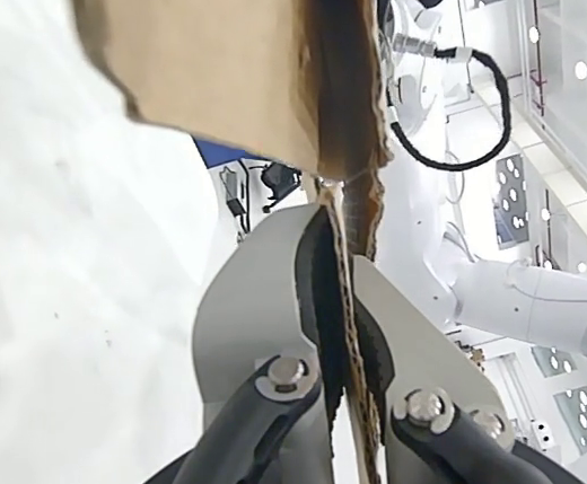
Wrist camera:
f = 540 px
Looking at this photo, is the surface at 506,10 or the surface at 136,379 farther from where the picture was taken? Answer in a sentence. When the surface at 506,10 and the surface at 136,379 are compared by camera distance, the farther is the surface at 506,10.
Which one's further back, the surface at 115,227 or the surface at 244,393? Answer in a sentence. Of the two, the surface at 115,227 and the surface at 244,393, the farther is the surface at 115,227.
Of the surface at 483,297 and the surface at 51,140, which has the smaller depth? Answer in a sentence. Of the surface at 483,297 and the surface at 51,140, nearest the camera position is the surface at 51,140.
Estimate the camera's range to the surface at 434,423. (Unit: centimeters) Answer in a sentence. The range from the camera to the surface at 434,423 is 8.3 cm.
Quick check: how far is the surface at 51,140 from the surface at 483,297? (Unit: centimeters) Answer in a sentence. The straight-line distance between the surface at 51,140 and the surface at 483,297 is 44.0 cm.
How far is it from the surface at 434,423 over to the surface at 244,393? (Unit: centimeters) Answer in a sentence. The surface at 434,423 and the surface at 244,393 sit about 3.2 cm from each other.
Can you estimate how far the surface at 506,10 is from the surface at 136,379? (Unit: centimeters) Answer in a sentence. The segment joining the surface at 136,379 and the surface at 506,10 has a length of 749.2 cm.
